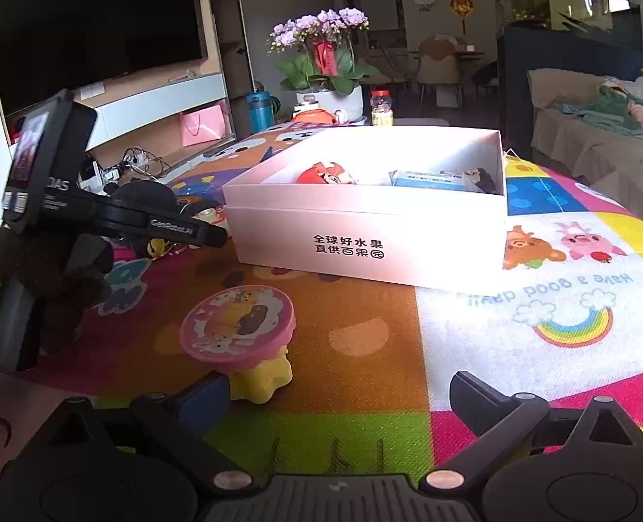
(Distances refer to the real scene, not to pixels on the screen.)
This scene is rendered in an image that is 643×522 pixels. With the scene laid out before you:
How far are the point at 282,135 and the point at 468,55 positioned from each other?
149.48 inches

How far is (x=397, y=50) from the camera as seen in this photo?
4.595 metres

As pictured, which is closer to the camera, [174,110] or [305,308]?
[305,308]

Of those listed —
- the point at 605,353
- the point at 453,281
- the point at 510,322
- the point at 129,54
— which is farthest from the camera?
the point at 129,54

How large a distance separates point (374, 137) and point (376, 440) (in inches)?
12.48

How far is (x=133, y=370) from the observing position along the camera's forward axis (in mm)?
199

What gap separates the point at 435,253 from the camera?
211 mm

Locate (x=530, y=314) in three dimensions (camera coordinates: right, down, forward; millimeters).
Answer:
(123, 30, 187)

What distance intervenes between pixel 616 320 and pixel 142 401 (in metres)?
0.234

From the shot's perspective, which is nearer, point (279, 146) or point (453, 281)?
point (453, 281)

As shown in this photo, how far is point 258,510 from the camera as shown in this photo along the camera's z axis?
1.82 inches

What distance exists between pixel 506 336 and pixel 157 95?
229.1 centimetres

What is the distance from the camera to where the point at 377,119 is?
126.7 centimetres

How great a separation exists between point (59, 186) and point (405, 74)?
436.6cm

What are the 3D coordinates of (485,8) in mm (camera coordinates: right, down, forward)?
(2144, -3507, 3654)

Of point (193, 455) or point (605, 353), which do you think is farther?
point (605, 353)

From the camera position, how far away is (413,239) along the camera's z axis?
213 millimetres

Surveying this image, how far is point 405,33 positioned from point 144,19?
4190 mm

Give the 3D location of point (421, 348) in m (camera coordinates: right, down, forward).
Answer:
(0.054, 0.046, 0.185)

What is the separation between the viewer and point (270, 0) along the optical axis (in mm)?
2966

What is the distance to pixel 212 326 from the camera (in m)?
0.158

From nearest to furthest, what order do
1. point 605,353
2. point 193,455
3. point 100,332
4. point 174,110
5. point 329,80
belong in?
point 193,455 < point 605,353 < point 100,332 < point 329,80 < point 174,110

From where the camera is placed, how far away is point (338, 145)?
391 millimetres
